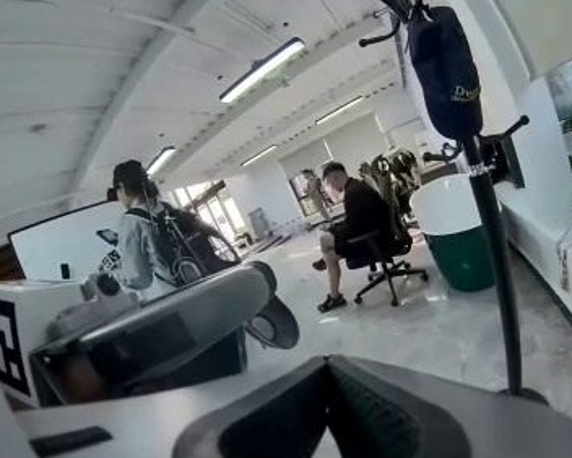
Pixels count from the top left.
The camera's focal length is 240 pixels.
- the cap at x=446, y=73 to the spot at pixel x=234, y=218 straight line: 4.96 meters.
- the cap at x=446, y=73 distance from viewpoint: 0.36 meters.
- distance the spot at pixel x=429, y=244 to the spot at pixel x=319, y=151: 3.50 meters.
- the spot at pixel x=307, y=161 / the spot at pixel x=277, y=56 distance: 2.54 meters.
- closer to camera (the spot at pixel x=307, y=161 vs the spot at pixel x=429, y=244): The spot at pixel x=429, y=244.
